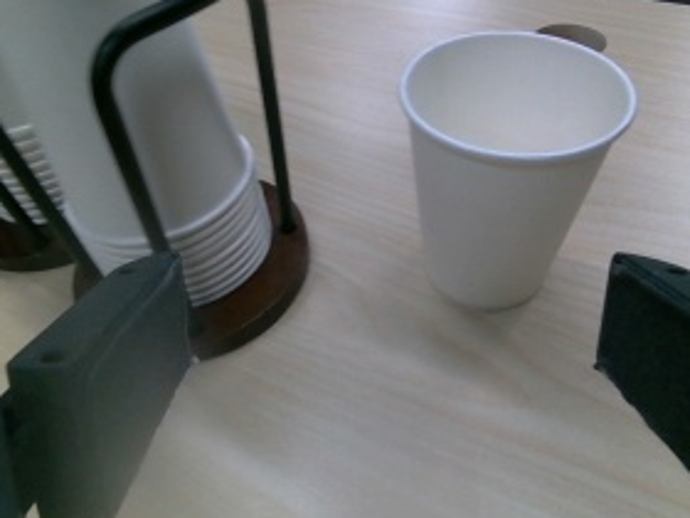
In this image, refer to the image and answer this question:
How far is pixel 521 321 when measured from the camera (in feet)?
0.720

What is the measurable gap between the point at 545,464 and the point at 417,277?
92 millimetres

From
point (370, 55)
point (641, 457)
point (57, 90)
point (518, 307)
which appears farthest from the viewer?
point (370, 55)

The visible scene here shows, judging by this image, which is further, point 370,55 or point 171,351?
point 370,55

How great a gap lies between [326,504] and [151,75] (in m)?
0.147

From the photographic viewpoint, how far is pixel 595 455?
0.181m

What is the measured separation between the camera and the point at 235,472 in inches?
7.41

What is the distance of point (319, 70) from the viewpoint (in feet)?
1.197

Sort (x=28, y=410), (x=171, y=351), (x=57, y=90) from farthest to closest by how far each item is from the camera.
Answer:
(x=57, y=90) > (x=171, y=351) > (x=28, y=410)

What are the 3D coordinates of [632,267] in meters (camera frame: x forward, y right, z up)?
(0.089, 0.048, -0.001)

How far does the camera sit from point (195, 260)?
20.6 centimetres

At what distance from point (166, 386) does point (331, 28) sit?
37.7 cm

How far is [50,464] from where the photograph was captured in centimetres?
6.6

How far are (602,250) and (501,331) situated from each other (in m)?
0.067

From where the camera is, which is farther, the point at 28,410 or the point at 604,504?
the point at 604,504

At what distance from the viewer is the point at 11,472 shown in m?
0.053

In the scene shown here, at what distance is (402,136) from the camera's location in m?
0.309

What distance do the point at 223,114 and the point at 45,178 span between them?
0.107 m

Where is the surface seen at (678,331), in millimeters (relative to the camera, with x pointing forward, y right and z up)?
(78, 49, -11)

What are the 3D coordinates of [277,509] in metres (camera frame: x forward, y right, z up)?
(0.179, -0.022, -0.083)

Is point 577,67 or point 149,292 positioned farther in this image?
point 577,67

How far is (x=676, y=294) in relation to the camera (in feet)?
0.261

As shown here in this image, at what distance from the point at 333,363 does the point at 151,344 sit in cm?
13.8
